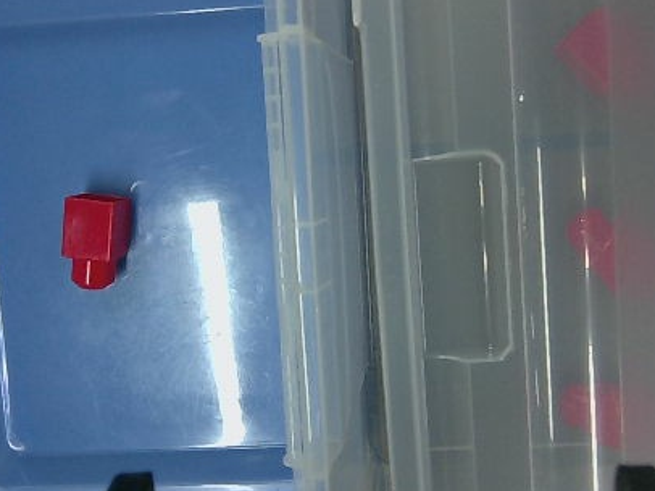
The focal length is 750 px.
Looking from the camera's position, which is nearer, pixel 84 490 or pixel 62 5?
pixel 62 5

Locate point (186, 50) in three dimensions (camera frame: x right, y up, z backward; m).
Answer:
(-0.089, 0.123, -0.466)

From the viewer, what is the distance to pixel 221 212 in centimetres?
48.0

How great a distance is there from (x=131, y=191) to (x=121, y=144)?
0.101ft

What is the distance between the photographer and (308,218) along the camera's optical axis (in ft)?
0.997

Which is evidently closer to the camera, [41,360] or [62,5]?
[62,5]

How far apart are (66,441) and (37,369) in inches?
2.10

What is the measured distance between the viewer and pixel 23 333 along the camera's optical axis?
1.641 ft

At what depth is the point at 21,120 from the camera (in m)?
0.479

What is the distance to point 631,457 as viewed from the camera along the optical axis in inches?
18.56

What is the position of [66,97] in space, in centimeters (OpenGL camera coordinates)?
(-16.7, 9.5, -47.5)

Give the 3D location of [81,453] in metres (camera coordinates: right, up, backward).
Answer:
(-0.166, -0.140, -0.511)

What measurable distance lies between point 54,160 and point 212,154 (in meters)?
0.104

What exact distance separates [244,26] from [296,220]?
206mm

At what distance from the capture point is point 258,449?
1.649ft

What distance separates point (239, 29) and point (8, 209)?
7.55 inches

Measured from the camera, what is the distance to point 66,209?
1.509 feet

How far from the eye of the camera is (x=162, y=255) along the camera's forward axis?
487 millimetres

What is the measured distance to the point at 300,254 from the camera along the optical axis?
30.6 cm

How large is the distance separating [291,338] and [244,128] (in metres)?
0.199
